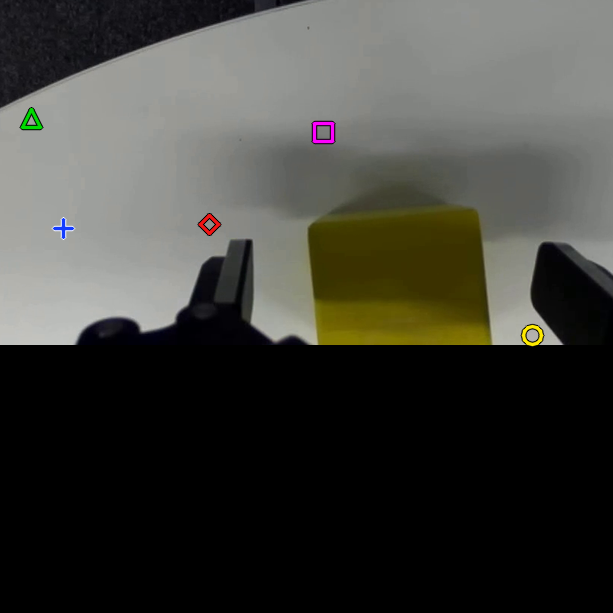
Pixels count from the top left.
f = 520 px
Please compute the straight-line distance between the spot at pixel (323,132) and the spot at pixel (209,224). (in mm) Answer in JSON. {"value_mm": 59}
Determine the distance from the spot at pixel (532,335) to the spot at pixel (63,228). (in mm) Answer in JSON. {"value_mm": 193}
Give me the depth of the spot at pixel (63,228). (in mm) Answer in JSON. {"value_mm": 217}
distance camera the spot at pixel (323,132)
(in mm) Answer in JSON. {"value_mm": 205}
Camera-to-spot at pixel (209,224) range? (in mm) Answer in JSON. {"value_mm": 209}
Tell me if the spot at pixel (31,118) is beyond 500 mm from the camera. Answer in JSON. {"value": false}
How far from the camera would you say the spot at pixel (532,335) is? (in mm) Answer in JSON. {"value_mm": 192}
